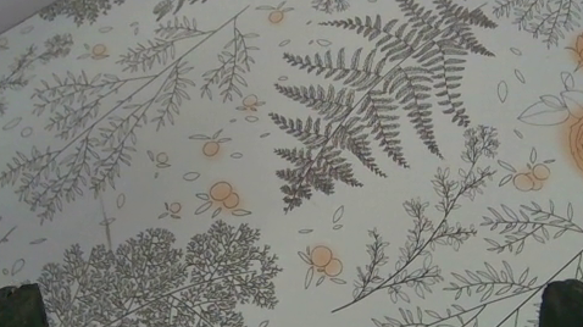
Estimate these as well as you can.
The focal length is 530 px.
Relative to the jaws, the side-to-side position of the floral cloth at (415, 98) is 3 inches right.
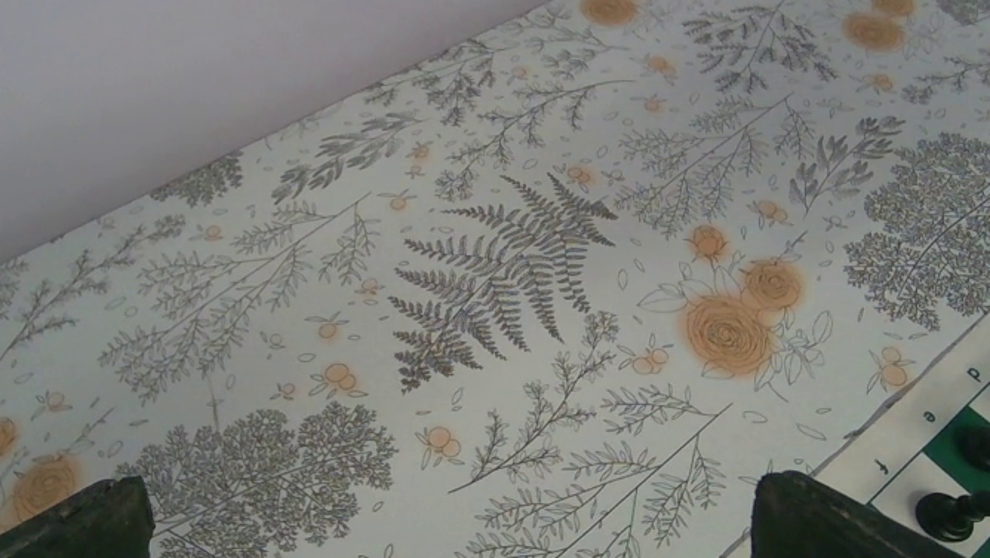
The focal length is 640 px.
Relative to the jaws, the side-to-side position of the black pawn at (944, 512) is 8 inches right.
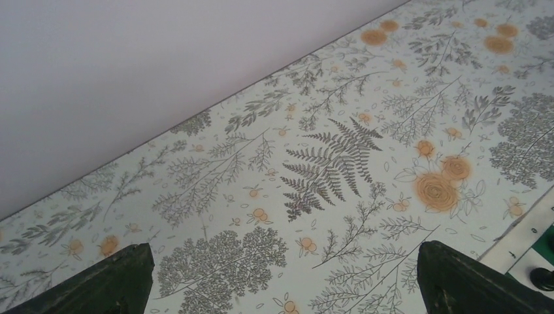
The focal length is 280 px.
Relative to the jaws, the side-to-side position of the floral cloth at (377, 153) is 4 inches right.
